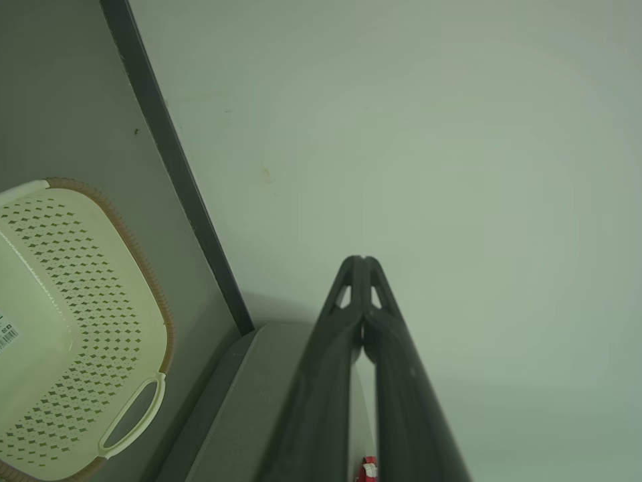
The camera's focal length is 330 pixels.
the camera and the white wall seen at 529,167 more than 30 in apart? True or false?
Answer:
False.
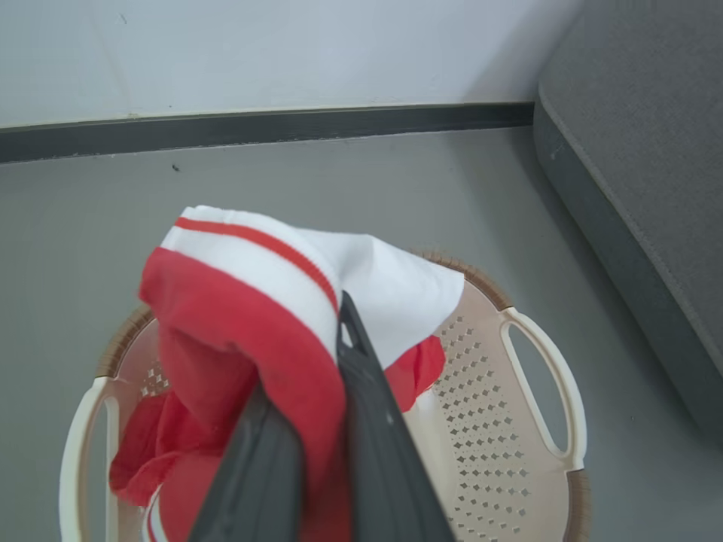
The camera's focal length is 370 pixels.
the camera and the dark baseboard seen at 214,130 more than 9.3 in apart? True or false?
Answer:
True.
